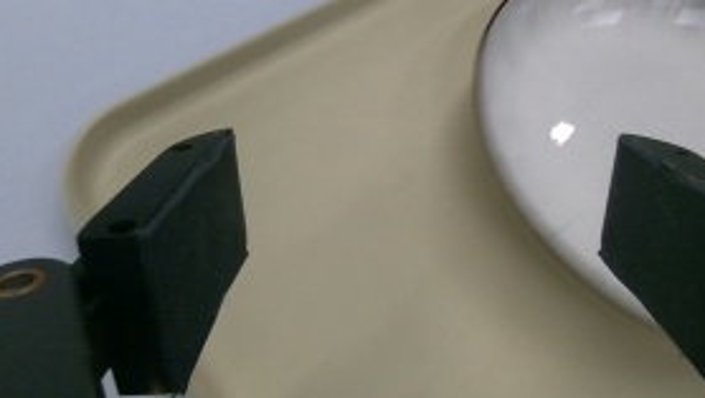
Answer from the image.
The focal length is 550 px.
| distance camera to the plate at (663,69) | 25 centimetres. |
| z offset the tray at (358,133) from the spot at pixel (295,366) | 4 centimetres. |
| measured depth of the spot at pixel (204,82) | 22 centimetres. |
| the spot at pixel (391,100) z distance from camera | 23 centimetres. |
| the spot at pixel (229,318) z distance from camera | 18 centimetres. |
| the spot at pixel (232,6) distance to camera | 25 centimetres. |
